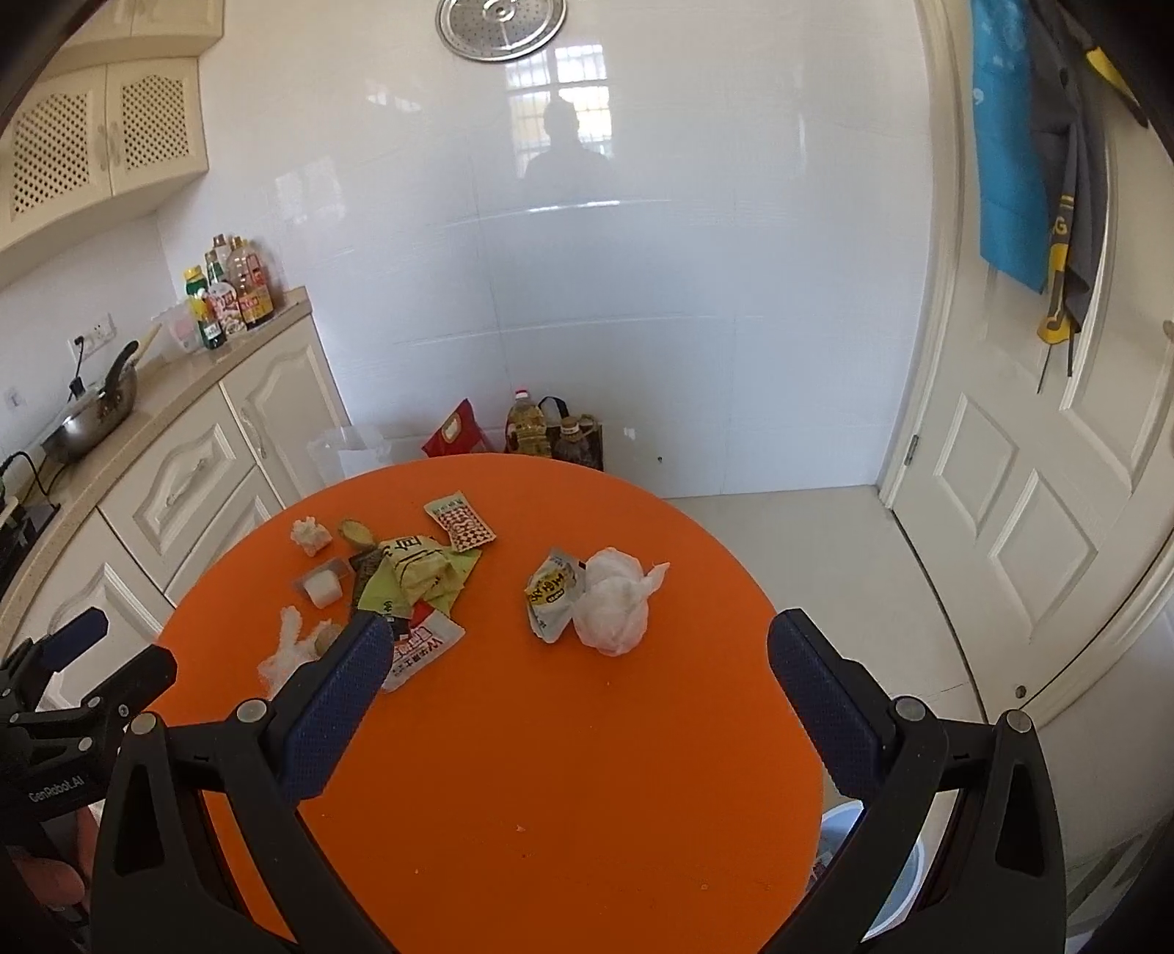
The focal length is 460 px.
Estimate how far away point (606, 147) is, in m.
0.794
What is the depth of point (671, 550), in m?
0.334
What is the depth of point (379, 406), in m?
1.224
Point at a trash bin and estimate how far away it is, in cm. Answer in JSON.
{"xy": [344, 452], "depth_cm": 99.7}
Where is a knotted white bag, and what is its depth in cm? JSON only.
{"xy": [609, 617], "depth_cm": 25.0}
